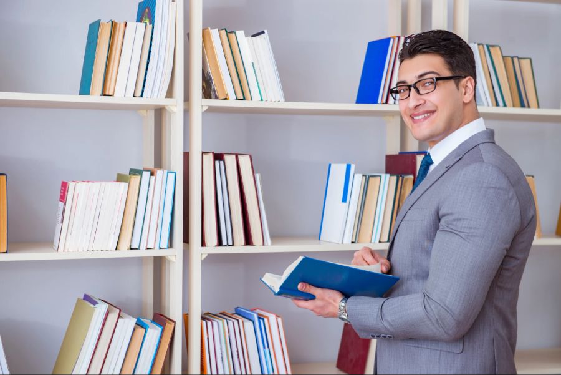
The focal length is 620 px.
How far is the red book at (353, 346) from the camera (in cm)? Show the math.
Edge pixels: (350, 325), (341, 371)
True span ≈ 18.1 cm
Span in the image = sqrt((350 - 341)^2 + (371 - 325)^2) = 47 px
Distance = focal length * true span / span in the image = 620 * 18.1 / 47 = 238.8 cm
